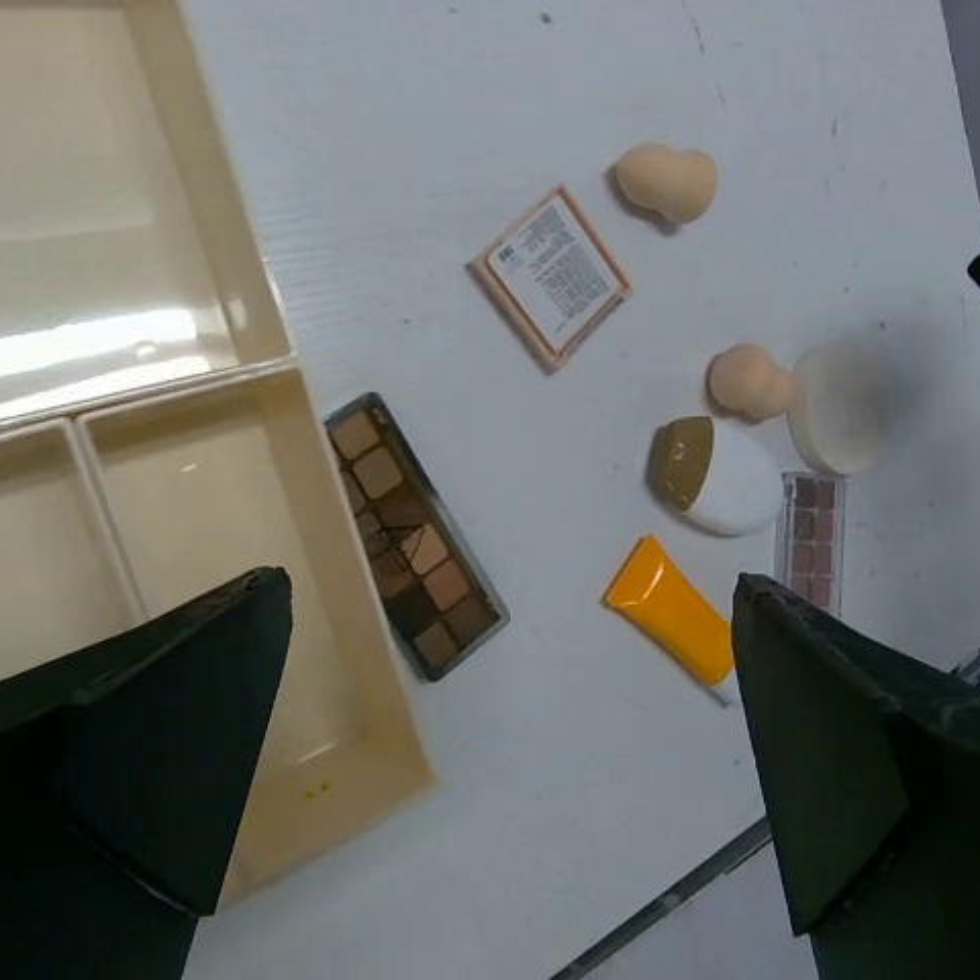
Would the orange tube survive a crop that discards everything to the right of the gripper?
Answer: no
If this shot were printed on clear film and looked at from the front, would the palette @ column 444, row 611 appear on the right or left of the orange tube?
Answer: left
